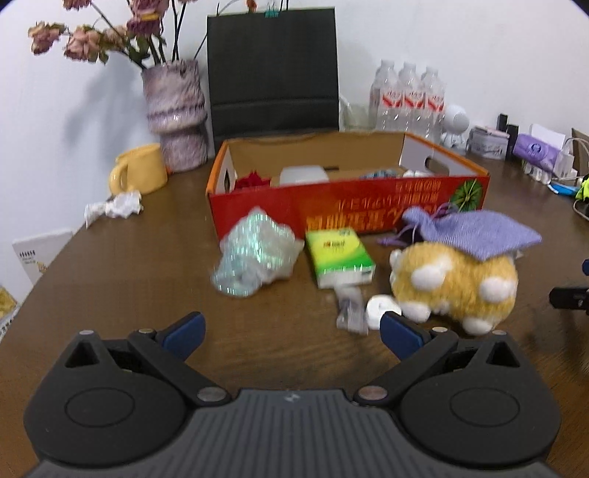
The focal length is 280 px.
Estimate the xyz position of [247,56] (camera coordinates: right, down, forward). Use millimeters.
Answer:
(-89, -366, 435)

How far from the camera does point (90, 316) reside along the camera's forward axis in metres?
0.211

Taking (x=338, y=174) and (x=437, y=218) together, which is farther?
(x=338, y=174)

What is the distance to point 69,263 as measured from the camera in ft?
0.946

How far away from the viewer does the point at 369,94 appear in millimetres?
593

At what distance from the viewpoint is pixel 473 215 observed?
0.704ft

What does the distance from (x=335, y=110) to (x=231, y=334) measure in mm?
475

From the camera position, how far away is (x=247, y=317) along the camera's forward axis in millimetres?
212

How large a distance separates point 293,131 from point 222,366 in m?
0.475

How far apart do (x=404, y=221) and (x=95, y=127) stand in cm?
76.4

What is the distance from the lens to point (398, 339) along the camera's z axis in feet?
0.381

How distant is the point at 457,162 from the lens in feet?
1.090

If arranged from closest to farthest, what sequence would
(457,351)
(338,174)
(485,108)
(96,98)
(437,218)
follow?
1. (457,351)
2. (437,218)
3. (338,174)
4. (96,98)
5. (485,108)

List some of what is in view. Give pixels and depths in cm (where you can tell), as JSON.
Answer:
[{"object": "white disc", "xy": [379, 309]}, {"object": "shiny plastic bag", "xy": [254, 257], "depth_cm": 20.4}, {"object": "yellow-and-white plush toy", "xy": [457, 287], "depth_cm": 16.6}, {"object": "black paper bag", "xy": [272, 70], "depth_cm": 45.4}, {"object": "red cardboard box", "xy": [331, 209], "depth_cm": 26.5}, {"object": "green tissue pack", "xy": [339, 257], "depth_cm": 23.7}]

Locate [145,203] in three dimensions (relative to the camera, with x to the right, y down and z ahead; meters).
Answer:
(-0.256, -0.075, 0.423)

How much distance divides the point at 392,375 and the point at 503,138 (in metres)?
0.856

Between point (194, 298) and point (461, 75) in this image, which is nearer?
point (194, 298)

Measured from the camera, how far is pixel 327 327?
0.656ft
